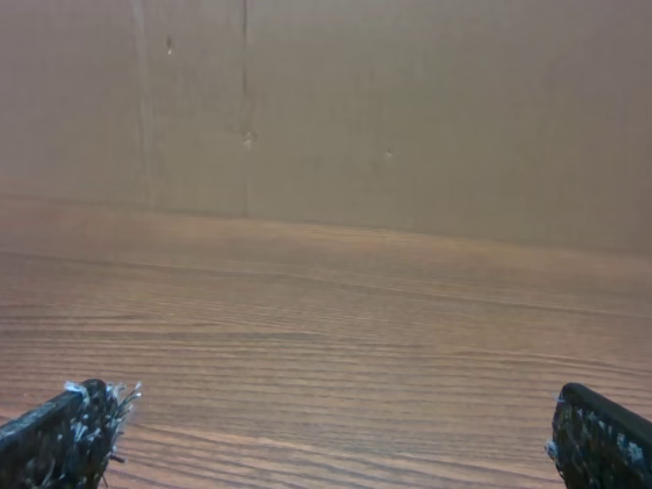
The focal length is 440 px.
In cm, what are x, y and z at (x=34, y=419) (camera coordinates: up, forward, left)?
(-2.9, 7.4, 4.8)

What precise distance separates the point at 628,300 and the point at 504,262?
5.54 inches

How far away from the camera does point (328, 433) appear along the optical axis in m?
0.31

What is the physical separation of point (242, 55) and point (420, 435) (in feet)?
1.58

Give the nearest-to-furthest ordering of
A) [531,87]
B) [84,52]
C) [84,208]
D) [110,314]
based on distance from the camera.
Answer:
[110,314], [531,87], [84,52], [84,208]

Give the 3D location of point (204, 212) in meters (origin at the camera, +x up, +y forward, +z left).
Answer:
(0.047, 0.656, 0.179)

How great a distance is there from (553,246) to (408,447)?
43.0cm

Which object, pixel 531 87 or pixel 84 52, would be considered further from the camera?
pixel 84 52

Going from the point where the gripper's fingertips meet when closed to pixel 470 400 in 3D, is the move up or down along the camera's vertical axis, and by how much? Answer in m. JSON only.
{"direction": "down", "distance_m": 0.088}

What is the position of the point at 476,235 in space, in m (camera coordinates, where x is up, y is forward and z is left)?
(0.013, 0.622, -0.215)

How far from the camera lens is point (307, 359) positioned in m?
0.38

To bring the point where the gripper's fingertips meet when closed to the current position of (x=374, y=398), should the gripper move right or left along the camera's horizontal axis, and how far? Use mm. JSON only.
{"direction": "right", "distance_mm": 35}

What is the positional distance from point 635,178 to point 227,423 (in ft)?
1.90

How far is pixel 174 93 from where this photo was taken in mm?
590

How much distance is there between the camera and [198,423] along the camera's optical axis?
0.31 metres

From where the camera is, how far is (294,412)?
32.5 cm

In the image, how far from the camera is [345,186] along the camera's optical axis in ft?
2.02

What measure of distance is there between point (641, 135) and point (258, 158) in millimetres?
499

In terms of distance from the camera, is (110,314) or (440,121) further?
(440,121)

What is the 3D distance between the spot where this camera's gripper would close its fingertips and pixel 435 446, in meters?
0.24

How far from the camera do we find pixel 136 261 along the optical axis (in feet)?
1.69

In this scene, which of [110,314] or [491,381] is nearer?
[491,381]

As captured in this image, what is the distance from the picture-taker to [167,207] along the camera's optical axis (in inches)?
25.97

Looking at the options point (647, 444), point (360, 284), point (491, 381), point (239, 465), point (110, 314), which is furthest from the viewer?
point (360, 284)

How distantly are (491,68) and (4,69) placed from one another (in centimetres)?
63.8

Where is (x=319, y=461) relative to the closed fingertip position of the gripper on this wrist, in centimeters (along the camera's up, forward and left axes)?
(-10.8, 19.5, 0.7)

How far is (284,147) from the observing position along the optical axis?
23.73 inches
